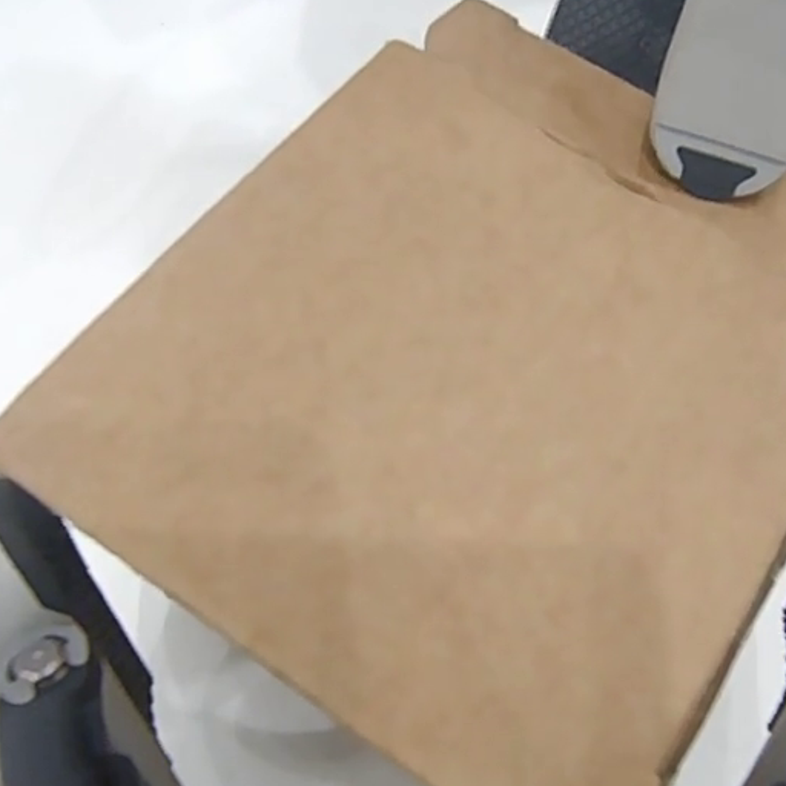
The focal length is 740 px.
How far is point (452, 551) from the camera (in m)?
0.083
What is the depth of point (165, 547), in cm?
8.2
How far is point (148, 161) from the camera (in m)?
0.194
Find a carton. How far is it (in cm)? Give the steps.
Pixel: (432, 436)
Opposite edges: (231, 190), (772, 582)
Size in pixels = sqrt((772 - 231)^2 + (582 - 190)^2) = 668 px
Actual size: about 8.6 cm
Depth = focal length * actual size / size in pixels = 740 * 8.6 / 668 = 9.5 cm
